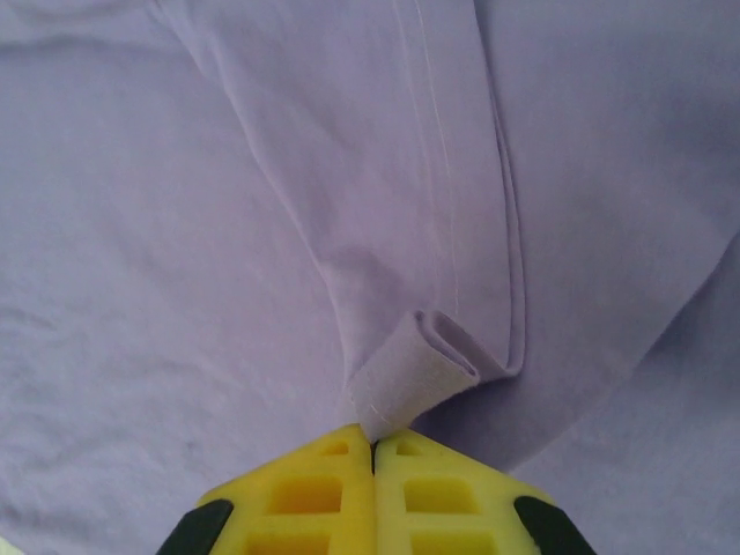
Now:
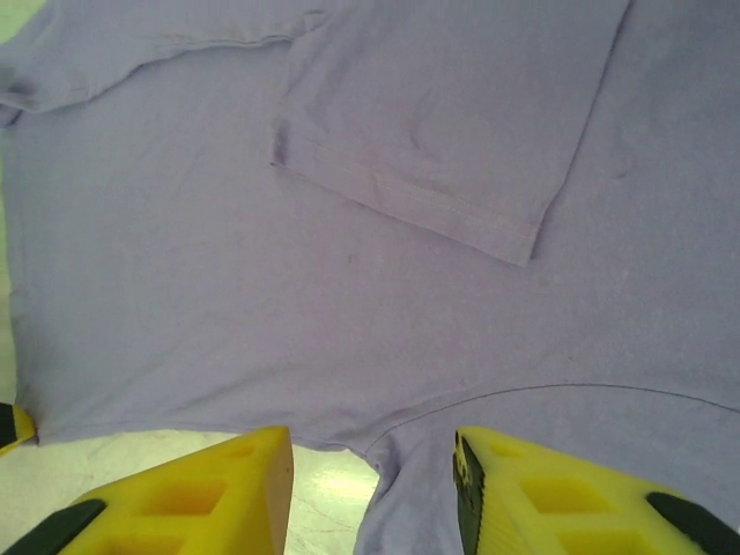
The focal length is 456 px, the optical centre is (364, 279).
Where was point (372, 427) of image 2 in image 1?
out of view
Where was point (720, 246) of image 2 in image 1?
out of view
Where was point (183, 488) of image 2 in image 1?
on the gripper
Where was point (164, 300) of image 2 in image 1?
[65, 414]
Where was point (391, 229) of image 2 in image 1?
hidden
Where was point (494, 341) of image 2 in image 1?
out of view
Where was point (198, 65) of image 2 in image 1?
[113, 69]
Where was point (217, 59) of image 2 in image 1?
[140, 64]
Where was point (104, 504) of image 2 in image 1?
on the gripper
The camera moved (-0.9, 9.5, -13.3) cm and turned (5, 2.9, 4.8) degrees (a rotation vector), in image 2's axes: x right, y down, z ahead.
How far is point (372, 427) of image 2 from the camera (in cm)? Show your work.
Match in image 1: out of view, so can't triangulate
Estimated depth ≈ 28.6 cm
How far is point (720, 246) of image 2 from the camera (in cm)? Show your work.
Match in image 1: out of view, so can't triangulate
Estimated depth ≈ 20.5 cm
